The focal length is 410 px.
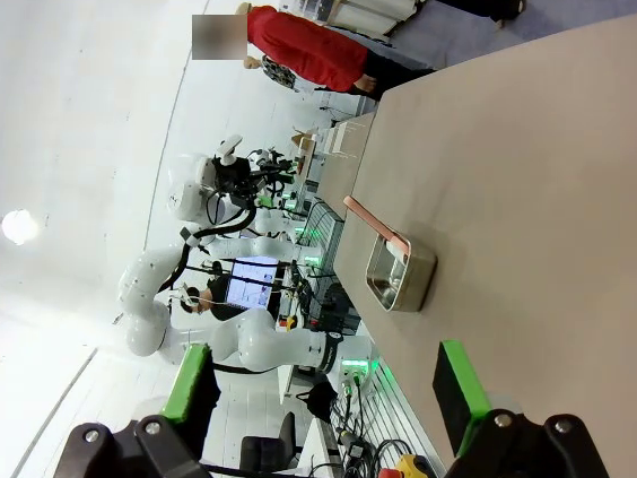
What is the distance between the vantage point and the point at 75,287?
4389 mm

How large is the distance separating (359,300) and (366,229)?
7.74 inches

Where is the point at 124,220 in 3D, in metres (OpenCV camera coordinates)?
(-2.234, -0.214, 4.359)

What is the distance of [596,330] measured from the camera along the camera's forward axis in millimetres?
310

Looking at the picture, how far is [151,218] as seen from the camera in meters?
4.396

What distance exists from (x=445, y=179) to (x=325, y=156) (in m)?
1.968

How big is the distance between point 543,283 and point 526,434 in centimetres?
36.9

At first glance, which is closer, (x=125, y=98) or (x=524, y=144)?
(x=524, y=144)

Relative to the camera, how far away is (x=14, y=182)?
3905mm

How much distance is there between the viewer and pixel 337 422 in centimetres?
130.5

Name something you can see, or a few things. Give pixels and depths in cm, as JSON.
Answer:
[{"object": "lamp", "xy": [18, 227], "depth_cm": 289.7}]

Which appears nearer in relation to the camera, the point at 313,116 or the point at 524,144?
the point at 524,144

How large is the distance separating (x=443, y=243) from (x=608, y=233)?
33.9cm

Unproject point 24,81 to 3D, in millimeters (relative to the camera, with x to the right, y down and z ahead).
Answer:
(-3391, -1808, 3586)

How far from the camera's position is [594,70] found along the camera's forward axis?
36.5cm

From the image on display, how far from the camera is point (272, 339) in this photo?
1.097 meters

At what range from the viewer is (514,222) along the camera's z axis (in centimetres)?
47.8

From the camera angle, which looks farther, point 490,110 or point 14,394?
point 14,394
